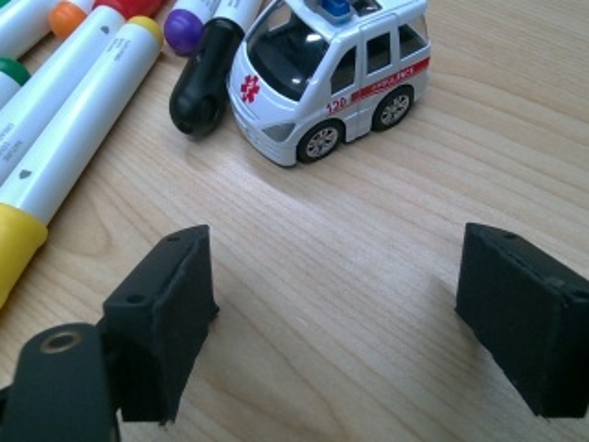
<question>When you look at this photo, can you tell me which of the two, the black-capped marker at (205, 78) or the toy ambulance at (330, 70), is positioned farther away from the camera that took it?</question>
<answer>The black-capped marker.</answer>
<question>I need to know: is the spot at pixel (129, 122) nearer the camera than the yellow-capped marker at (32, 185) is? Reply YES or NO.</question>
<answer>NO</answer>
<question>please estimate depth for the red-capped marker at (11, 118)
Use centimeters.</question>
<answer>Approximately 12.3 cm.</answer>
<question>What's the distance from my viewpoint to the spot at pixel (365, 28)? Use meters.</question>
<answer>Looks like 0.105 m.</answer>
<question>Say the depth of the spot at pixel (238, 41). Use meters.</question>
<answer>It's 0.141 m away.</answer>
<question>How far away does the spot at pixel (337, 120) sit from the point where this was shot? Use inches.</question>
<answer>4.8 in, roughly.</answer>
